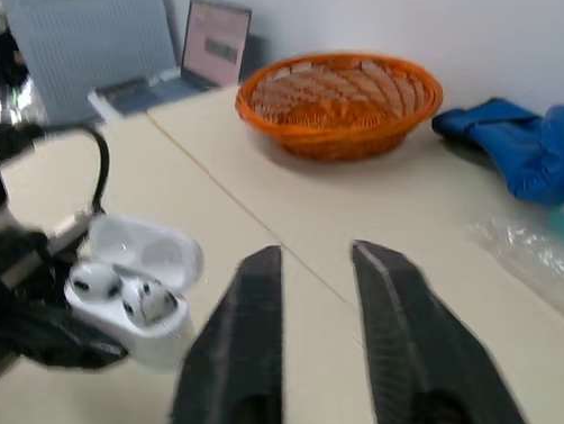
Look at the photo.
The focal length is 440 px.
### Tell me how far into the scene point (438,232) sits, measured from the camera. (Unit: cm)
48.2 cm.

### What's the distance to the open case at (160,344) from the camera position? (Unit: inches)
7.0 in.

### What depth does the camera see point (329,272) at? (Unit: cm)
44.2 cm.

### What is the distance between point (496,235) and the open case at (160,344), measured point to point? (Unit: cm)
39.7 cm.

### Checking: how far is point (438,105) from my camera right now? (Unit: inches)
22.5 in.

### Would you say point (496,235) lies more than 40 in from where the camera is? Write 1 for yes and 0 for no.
0

